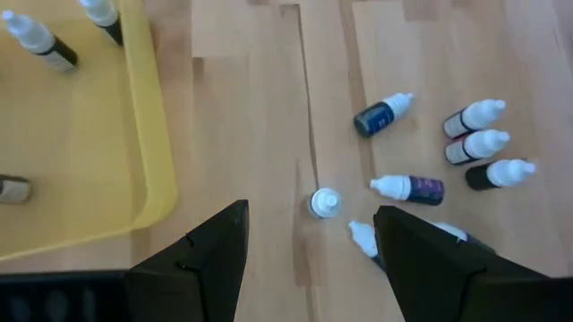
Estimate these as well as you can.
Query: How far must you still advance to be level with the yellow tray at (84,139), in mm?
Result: about 103 millimeters
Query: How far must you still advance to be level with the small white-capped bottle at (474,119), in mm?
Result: about 95 millimeters
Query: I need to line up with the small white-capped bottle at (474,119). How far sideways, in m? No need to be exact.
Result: right: 0.11 meters
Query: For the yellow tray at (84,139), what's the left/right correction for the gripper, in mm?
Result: left: 158 millimeters
